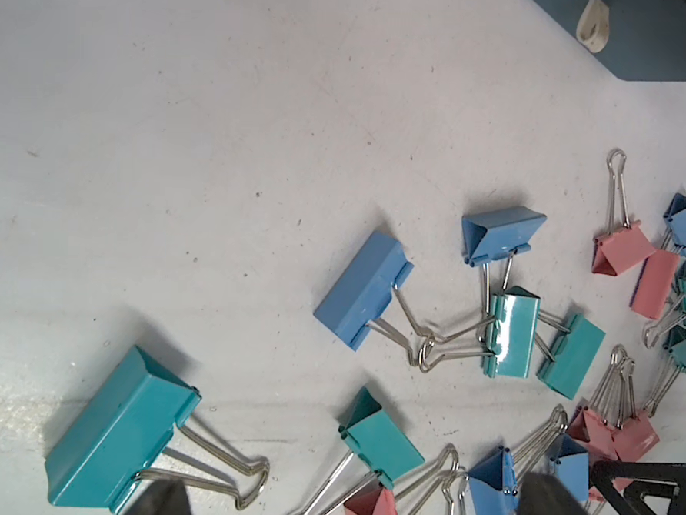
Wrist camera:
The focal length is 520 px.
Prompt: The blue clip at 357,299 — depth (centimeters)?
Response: 24.6 cm

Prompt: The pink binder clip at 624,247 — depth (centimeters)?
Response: 38.0 cm

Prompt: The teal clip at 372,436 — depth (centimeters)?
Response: 27.1 cm

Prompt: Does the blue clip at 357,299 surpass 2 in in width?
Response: no

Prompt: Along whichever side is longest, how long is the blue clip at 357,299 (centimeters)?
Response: 5.0 cm

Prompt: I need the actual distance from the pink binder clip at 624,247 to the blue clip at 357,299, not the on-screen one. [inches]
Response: 9.5 in

